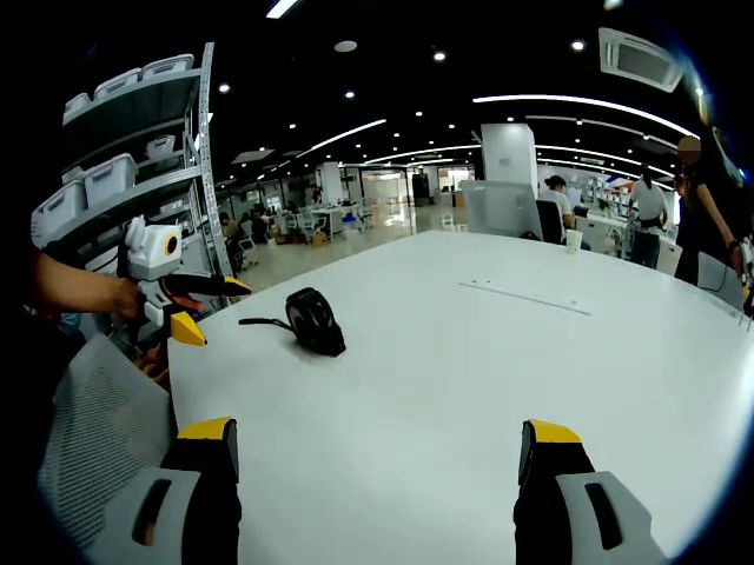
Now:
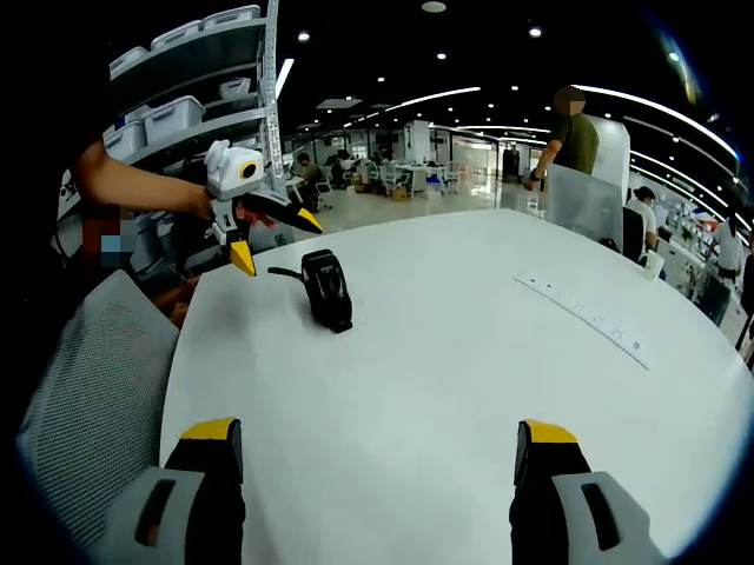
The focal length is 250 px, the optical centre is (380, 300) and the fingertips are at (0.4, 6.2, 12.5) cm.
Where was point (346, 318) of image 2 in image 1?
[342, 342]
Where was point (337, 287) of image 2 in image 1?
[328, 318]
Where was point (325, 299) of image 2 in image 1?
[320, 330]
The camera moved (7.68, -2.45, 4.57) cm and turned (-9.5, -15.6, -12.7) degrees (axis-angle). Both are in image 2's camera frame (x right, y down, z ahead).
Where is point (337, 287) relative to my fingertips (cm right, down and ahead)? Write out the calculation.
Same point in image 1: (328, 318)
Lens distortion: small
Without the rotation = (328, 318) rotated by (9.5, 15.6, 12.7) degrees = (398, 272)
Shift in x = 398 - 337 = 61 px
Pixels from centre = 398 - 380 = 18 px
Depth = (focal length × move right - pixels from centre × move ahead) / shift = (250 × 7.68 - 18 × 4.57) / 61 = (1920 - 82.26) / 61 = 1837.74 / 61 = 30.1 cm
Right of the camera = (x - centre x) × depth / focal length = (337 - 380) × 30.1 / 250 = -5.2 cm
Down from the camera = (y - centre y) × depth / focal length = (287 - 300) × 30.1 / 250 = -1.6 cm
From the fingertips = (right, down, depth) - fingertips = (-5.2, -1.6, 30.1) - (0.4, 6.2, 12.5) = (-5.6, -7.8, 17.6) cm
Between the fingers? no
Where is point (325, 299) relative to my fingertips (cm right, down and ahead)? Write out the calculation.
Same point in image 1: (320, 330)
Lens distortion: small
Without the rotation = (320, 330) rotated by (9.5, 15.6, 12.7) degrees = (388, 282)
Shift in x = 388 - 325 = 63 px
Pixels from centre = 388 - 380 = 8 px
Depth = (focal length × move right - pixels from centre × move ahead) / shift = (250 × 7.68 - 8 × 4.57) / 63 = (1920 - 36.56) / 63 = 1883.44 / 63 = 29.9 cm
Right of the camera = (x - centre x) × depth / focal length = (325 - 380) × 29.9 / 250 = -6.6 cm
Down from the camera = (y - centre y) × depth / focal length = (299 - 300) × 29.9 / 250 = -0.1 cm
From the fingertips = (right, down, depth) - fingertips = (-6.6, -0.1, 29.9) - (0.4, 6.2, 12.5) = (-7.0, -6.3, 17.4) cm
Between the fingers? no
